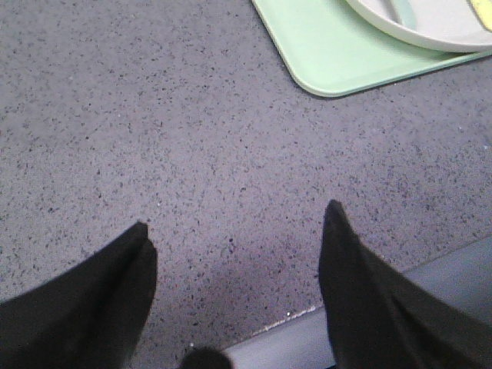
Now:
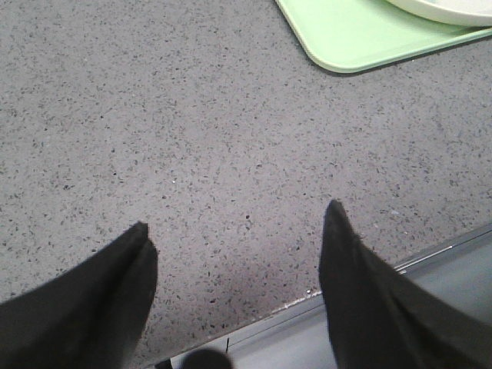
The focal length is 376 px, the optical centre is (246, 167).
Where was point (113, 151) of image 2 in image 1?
[98, 173]
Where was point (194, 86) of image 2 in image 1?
[180, 107]
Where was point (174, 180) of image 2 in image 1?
[159, 203]
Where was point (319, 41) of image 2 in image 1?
[304, 62]
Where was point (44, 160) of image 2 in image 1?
[28, 182]
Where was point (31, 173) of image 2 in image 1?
[16, 195]
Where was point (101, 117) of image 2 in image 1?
[87, 138]
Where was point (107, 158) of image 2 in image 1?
[92, 180]
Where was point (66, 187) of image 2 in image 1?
[51, 209]
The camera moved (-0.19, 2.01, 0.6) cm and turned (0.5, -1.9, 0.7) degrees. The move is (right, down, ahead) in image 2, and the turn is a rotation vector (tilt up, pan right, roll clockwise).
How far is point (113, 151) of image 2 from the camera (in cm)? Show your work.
In image 1: (98, 173)
Lens distortion: small
Corrected for the turn = (98, 173) rotated by (-0.5, 1.9, -0.7) degrees = (112, 178)
Parallax in y = 178 - 151 = 27 px
Pixels from centre = 178 - 167 = 11 px
Depth = (focal length * move down - pixels from centre * move ahead) / parallax = (376 * 2.01 - 11 * 0.6) / 27 = (755.76 - 6.6) / 27 = 749.16 / 27 = 27.7 cm
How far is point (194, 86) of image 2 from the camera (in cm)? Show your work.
In image 1: (180, 107)
Lens distortion: small
Corrected for the turn = (180, 107) rotated by (-0.5, 1.9, -0.7) degrees = (192, 111)
Parallax in y = 111 - 86 = 25 px
Pixels from centre = 111 - 167 = -56 px
Depth = (focal length * move down - pixels from centre * move ahead) / parallax = (376 * 2.01 - (-56) * 0.6) / 25 = (755.76 - (-33.6)) / 25 = 789.36 / 25 = 31.6 cm
